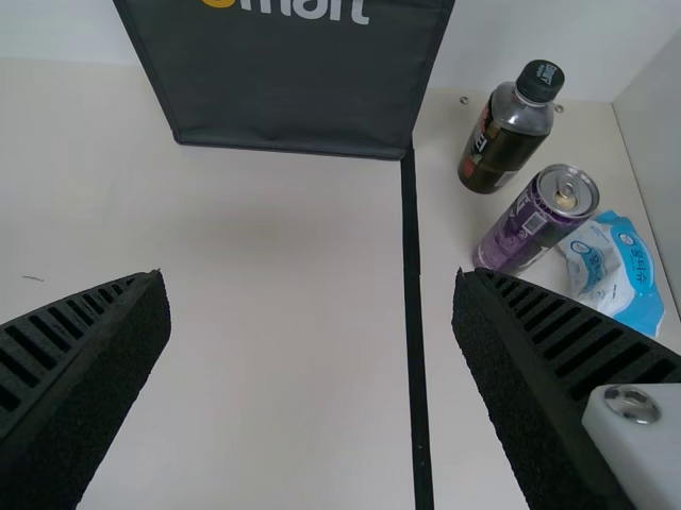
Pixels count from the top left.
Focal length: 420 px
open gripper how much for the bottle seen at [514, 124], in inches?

2.7

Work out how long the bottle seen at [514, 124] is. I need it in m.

0.164

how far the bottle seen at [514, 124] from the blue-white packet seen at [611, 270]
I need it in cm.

18.0

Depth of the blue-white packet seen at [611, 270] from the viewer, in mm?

427

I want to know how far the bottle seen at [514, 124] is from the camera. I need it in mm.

423

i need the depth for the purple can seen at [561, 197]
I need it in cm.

35.4

